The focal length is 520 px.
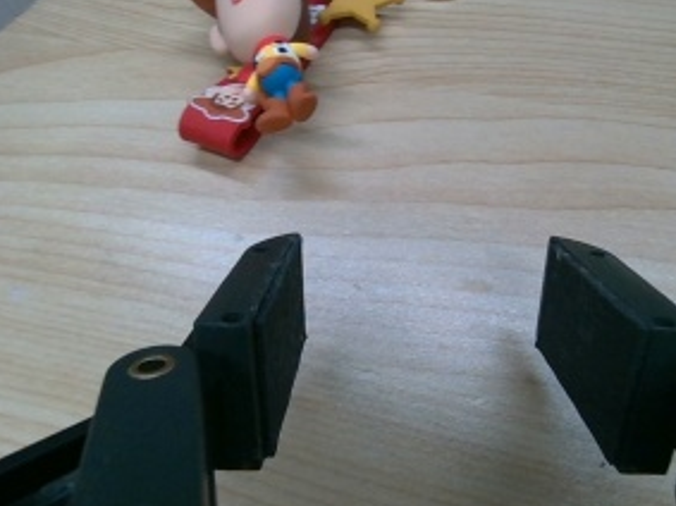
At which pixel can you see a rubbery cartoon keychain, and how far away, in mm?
[271,53], 132 mm

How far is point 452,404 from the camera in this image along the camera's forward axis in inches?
4.30

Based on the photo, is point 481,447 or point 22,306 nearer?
point 481,447

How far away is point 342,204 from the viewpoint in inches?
5.38

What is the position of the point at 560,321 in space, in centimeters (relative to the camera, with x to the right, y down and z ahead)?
(3.9, 1.2, 8.8)

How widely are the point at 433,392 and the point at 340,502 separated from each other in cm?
2.9

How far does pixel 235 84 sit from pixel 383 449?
10.5 cm

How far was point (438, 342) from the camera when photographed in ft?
0.381

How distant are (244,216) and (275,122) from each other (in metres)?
0.026

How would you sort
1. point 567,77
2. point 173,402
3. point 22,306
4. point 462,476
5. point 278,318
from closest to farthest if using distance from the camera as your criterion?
point 173,402 → point 278,318 → point 462,476 → point 22,306 → point 567,77

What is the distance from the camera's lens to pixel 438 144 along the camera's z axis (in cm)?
14.3

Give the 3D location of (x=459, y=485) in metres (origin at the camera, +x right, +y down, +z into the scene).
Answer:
(0.024, 0.047, 0.101)

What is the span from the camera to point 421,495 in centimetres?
10.1

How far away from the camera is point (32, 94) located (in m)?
0.168

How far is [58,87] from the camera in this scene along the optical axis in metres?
0.168

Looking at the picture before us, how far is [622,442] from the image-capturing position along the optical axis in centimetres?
7.1

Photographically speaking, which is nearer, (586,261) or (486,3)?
(586,261)

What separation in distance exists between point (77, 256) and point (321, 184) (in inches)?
2.53
